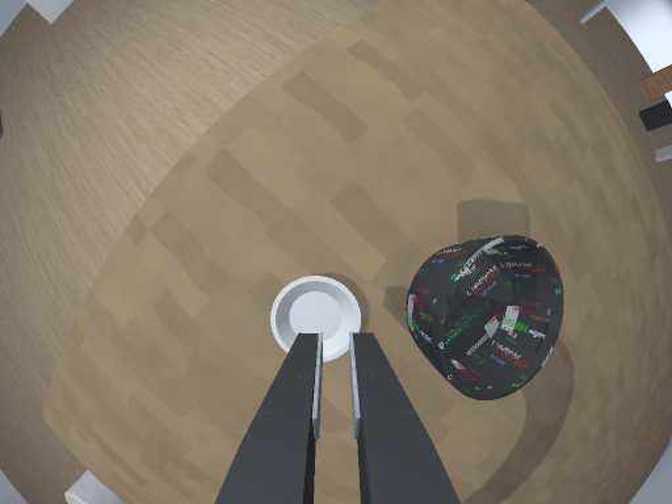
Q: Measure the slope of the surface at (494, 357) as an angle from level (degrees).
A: 86 deg
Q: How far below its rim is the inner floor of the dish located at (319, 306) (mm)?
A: 9 mm
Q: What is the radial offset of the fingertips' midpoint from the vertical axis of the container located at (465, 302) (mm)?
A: 98 mm
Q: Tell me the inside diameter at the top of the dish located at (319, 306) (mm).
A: 50 mm
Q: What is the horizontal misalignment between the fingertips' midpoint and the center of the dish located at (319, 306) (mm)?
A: 11 mm
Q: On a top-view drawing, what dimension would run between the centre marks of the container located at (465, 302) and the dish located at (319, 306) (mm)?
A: 105 mm
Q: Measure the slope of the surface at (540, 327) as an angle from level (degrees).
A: 89 deg
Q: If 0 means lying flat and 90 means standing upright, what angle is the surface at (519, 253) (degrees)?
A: 88 deg
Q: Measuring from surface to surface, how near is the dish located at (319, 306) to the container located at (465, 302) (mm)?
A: 32 mm
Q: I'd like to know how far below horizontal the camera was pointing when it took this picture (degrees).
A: 86 deg
